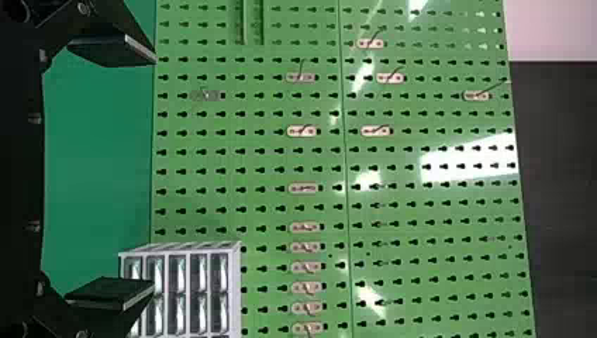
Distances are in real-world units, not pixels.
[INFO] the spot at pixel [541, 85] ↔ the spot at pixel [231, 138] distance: 98 centimeters
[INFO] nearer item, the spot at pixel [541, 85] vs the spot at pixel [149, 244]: the spot at pixel [149, 244]
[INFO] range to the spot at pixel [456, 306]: 79 centimeters
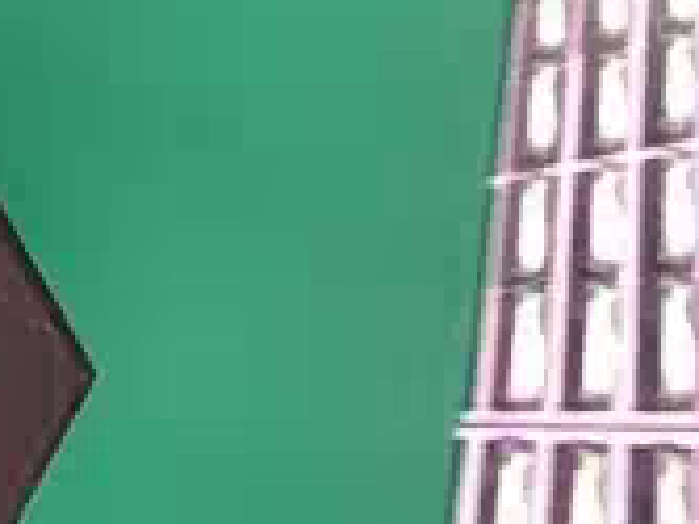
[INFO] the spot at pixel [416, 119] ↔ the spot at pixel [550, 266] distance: 12 centimeters
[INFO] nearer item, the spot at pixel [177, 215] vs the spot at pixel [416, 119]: the spot at pixel [177, 215]
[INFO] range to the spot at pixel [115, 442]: 35 centimeters
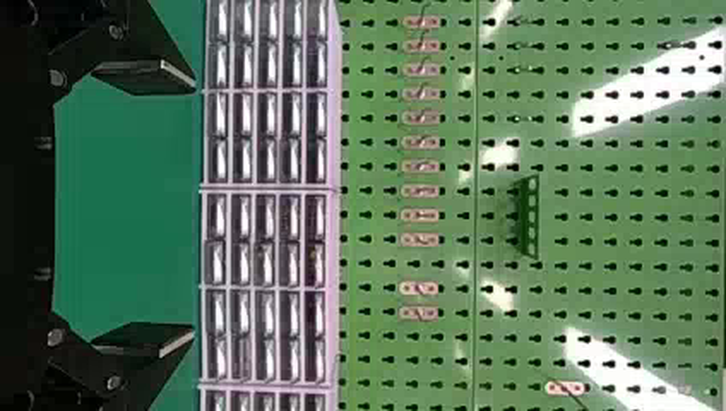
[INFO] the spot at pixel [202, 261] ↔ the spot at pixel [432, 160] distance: 47 centimeters
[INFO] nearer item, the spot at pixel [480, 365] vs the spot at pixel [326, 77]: the spot at pixel [326, 77]
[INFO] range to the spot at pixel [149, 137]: 49 centimeters
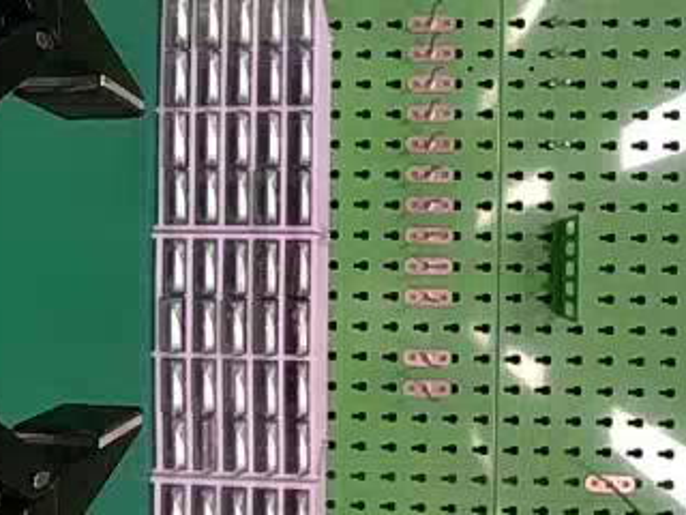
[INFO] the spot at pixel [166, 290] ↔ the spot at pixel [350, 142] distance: 37 centimeters
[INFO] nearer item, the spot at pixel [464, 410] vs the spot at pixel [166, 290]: the spot at pixel [166, 290]
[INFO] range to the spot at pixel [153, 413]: 64 centimeters
